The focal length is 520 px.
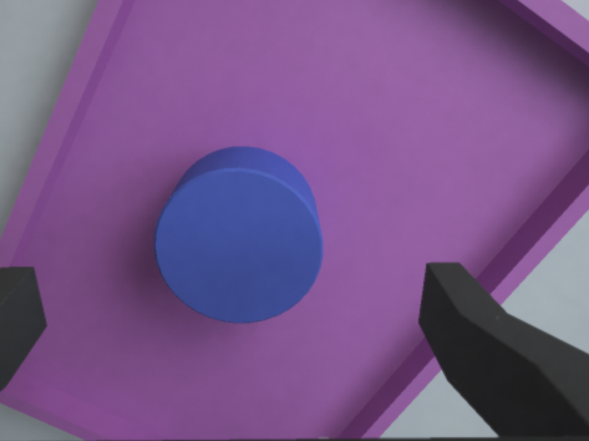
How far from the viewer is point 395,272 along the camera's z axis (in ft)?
0.70

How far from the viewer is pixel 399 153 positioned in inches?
7.73

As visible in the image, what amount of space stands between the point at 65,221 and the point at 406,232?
136 mm

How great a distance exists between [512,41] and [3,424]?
0.28 meters

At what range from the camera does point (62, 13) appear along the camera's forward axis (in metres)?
0.18

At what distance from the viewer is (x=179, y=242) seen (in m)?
0.17

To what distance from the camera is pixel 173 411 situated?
23.7cm

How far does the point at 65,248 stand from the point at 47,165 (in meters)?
0.04

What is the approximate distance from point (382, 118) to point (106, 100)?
100mm

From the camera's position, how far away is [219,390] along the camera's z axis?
0.23 meters

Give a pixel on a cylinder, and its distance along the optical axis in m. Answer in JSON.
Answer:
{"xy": [239, 236], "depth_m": 0.171}

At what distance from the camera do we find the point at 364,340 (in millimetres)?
226

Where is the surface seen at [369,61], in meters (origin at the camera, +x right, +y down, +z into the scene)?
(0.026, -0.055, 0.184)

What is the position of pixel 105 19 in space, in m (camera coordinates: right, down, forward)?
(-0.060, -0.063, 0.163)

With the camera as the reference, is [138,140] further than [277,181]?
Yes

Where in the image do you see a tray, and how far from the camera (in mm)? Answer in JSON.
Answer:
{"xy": [385, 146], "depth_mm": 195}

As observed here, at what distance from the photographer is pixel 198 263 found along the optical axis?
174 millimetres
